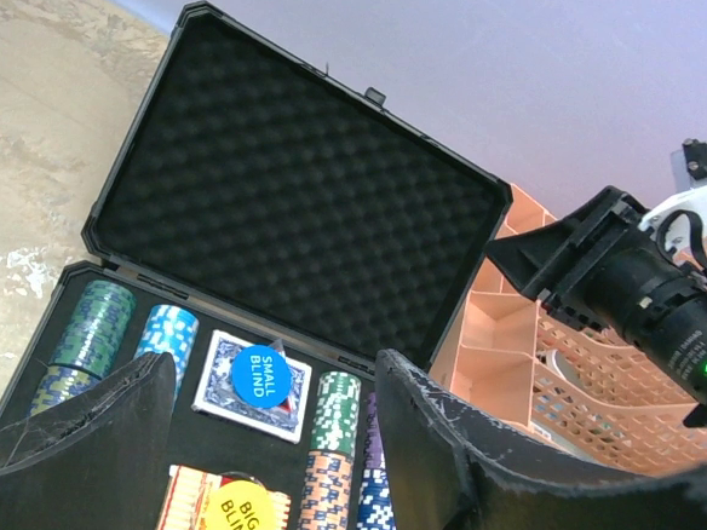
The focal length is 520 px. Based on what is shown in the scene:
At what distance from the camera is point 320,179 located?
455 mm

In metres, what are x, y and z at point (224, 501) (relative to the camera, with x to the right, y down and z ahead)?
(-0.086, 0.157, 0.333)

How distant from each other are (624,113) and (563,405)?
1.123ft

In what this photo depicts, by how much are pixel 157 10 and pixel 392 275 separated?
42.4cm

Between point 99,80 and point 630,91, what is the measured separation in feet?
1.88

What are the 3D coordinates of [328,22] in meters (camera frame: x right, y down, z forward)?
(-0.029, -0.273, 0.589)

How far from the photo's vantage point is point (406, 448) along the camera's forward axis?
109mm

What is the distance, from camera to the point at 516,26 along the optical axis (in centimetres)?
56.6

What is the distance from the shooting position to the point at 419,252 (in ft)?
1.65

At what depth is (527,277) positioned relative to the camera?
1.396 ft

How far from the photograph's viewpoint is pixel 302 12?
1.916ft

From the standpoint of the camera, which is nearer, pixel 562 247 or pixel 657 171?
pixel 562 247

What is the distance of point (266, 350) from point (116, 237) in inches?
5.83

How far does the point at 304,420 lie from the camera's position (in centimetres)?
41.9

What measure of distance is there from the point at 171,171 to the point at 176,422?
195 millimetres

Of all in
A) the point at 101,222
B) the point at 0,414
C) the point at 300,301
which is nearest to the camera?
the point at 0,414

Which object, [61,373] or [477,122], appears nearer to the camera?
[61,373]

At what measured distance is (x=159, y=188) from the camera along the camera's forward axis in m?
0.40

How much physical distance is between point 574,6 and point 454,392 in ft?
1.37

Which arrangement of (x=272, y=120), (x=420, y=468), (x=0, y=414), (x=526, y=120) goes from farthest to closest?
(x=526, y=120)
(x=272, y=120)
(x=0, y=414)
(x=420, y=468)

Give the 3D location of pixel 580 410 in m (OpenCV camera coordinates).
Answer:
(0.255, 0.165, 0.612)

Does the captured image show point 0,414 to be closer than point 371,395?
Yes

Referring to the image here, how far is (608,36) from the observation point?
1.844 feet
